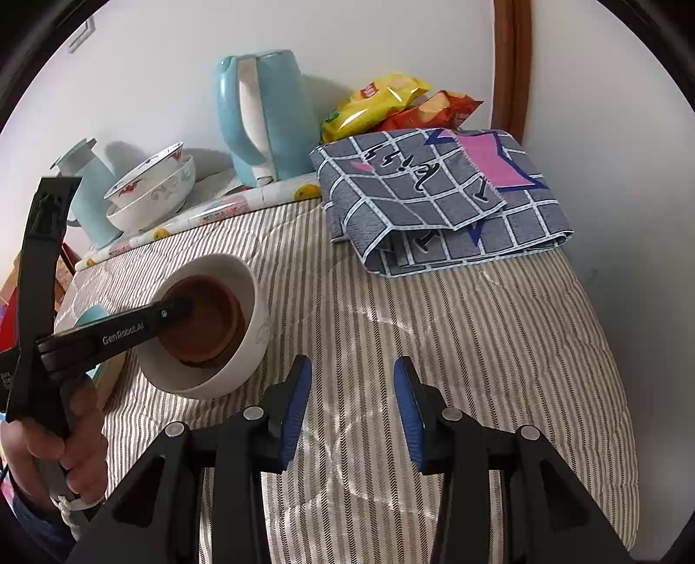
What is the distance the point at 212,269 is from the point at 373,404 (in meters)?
0.17

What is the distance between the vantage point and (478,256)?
245 millimetres

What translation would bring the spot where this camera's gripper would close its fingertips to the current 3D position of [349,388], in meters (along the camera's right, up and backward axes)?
(-0.004, -0.033, -0.063)

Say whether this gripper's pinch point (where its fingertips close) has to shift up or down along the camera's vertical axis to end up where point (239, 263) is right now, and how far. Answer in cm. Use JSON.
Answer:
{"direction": "up", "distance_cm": 6.2}

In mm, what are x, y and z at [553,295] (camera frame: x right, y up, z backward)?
(201, 0, -213)

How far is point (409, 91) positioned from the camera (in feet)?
0.94

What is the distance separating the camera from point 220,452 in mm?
57

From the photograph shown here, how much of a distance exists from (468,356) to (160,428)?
0.925 feet

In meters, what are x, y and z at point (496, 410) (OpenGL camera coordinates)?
(0.107, -0.086, -0.166)

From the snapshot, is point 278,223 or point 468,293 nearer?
point 468,293

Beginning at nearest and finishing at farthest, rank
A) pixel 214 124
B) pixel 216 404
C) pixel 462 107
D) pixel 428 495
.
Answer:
pixel 428 495
pixel 216 404
pixel 462 107
pixel 214 124

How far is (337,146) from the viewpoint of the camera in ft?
0.91

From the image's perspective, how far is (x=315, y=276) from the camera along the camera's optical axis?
10.15 inches

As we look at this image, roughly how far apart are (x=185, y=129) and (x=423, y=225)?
496 millimetres

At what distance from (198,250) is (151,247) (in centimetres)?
12.9

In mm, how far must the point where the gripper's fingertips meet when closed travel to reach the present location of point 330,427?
77

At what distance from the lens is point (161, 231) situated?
12.98 inches

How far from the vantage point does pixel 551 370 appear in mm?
174

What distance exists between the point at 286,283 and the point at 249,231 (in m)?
0.11

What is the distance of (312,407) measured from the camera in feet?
0.61

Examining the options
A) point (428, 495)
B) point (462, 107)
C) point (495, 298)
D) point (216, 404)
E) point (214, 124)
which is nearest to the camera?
point (428, 495)

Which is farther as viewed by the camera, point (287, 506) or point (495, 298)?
point (495, 298)

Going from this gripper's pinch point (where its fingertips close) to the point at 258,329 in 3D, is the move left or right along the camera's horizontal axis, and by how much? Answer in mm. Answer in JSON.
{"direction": "left", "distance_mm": 64}

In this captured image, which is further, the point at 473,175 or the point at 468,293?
the point at 473,175

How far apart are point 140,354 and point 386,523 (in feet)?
0.72

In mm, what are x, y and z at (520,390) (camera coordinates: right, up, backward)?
(132, -75, -171)

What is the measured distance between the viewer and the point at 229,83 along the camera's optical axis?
19.9 centimetres
